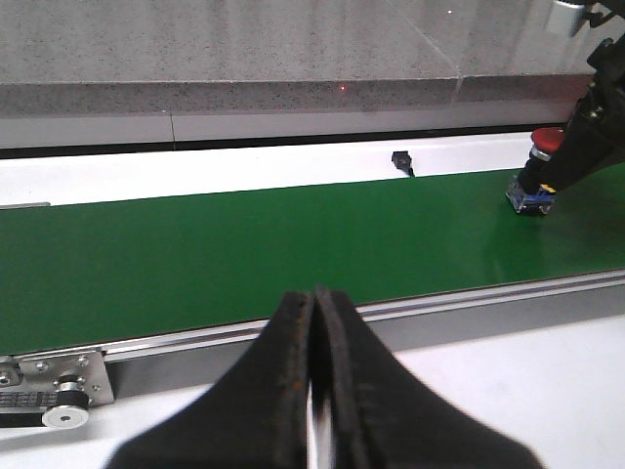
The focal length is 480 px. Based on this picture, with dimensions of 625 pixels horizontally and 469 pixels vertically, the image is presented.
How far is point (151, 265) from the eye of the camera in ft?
1.222

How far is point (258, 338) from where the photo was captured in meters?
0.093

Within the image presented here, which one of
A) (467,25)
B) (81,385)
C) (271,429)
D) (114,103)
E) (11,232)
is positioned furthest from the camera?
(467,25)

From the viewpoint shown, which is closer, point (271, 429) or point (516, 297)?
point (271, 429)

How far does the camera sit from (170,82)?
1.795 ft

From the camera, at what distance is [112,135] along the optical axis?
58.8 centimetres

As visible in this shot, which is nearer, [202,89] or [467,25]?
[202,89]

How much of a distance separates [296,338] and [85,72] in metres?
0.548

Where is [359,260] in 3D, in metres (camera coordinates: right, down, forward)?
(0.038, 0.039, 0.395)

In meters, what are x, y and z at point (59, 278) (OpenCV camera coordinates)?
(-0.187, 0.049, 0.355)

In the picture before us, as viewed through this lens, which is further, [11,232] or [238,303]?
[11,232]

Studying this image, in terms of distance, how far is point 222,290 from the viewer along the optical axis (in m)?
0.359

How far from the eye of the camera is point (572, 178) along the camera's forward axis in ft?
1.302

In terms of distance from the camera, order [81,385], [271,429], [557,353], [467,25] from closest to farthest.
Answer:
[271,429]
[81,385]
[557,353]
[467,25]

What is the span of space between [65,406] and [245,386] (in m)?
0.294

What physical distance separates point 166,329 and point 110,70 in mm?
354

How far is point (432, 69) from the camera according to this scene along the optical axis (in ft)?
2.084

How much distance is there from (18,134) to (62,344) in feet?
1.149

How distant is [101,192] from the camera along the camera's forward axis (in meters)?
0.535

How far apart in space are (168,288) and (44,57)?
37.7 cm

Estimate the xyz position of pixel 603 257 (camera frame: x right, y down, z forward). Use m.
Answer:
(0.251, 0.039, 0.418)

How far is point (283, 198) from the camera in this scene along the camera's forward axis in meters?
0.447

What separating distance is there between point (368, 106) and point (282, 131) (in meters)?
0.118
